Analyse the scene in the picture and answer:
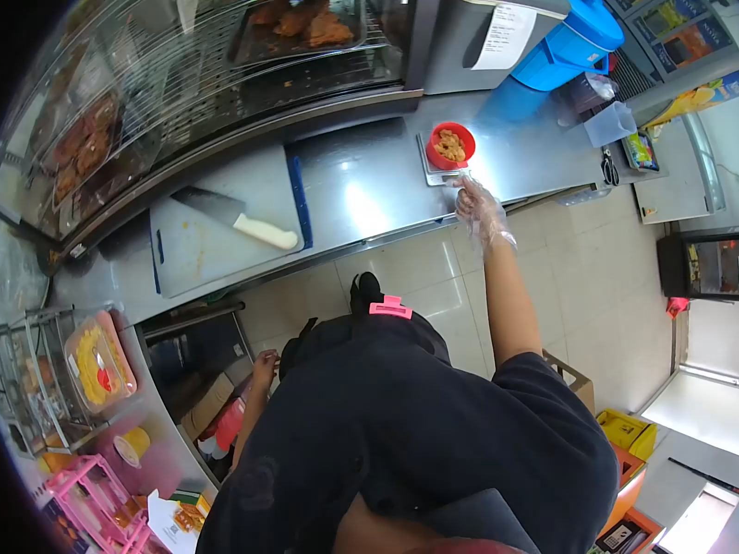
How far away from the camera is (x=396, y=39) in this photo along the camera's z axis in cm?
35.4

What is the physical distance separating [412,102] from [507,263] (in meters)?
0.336

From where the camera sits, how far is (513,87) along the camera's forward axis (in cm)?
55.1

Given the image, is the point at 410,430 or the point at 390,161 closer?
the point at 410,430

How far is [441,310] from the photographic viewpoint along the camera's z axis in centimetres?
137.1

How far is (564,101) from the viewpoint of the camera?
22.39 inches

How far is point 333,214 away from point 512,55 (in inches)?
18.57

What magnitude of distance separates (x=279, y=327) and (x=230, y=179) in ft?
3.224

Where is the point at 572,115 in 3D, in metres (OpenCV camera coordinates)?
(0.602, -0.508, 0.597)

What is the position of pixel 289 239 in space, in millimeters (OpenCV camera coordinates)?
(-143, -65, 487)

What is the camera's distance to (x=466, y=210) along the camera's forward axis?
0.482m

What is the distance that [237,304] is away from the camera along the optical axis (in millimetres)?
1309

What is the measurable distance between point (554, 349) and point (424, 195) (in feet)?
4.782

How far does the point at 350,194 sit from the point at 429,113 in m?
0.298

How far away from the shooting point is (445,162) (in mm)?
491

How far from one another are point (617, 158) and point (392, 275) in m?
1.159

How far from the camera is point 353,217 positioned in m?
0.576

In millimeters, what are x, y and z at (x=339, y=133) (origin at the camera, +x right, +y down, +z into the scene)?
(-70, -295, 533)

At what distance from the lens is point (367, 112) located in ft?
1.542
